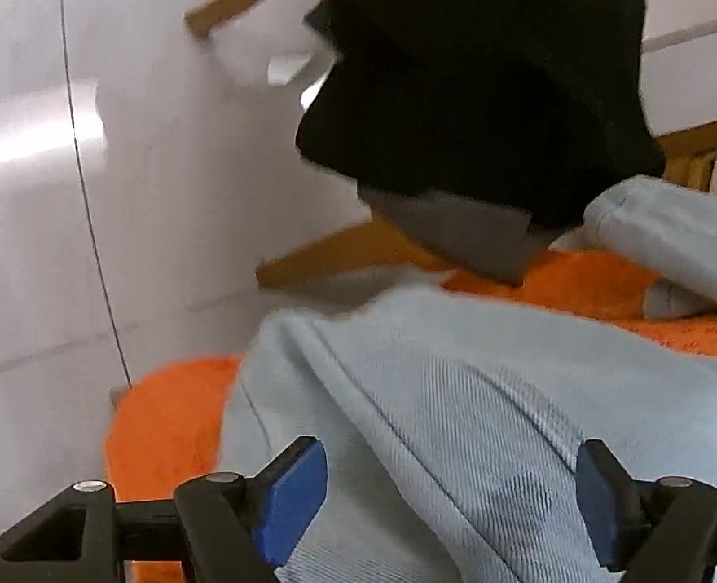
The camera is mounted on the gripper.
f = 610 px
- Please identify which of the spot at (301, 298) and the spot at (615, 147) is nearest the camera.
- The spot at (615, 147)
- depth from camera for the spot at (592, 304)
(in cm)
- 55.5 cm
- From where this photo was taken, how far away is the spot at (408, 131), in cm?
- 50.9 cm
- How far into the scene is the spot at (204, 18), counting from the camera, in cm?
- 83.8 cm
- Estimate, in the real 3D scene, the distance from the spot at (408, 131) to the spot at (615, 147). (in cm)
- 19.5 cm
